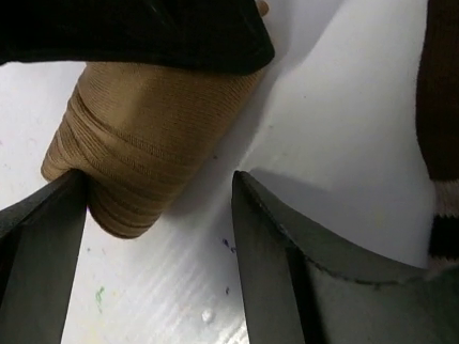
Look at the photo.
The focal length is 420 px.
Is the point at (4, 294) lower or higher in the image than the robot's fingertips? Lower
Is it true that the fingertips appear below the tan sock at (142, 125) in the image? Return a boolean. True
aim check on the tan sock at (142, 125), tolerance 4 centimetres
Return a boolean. True
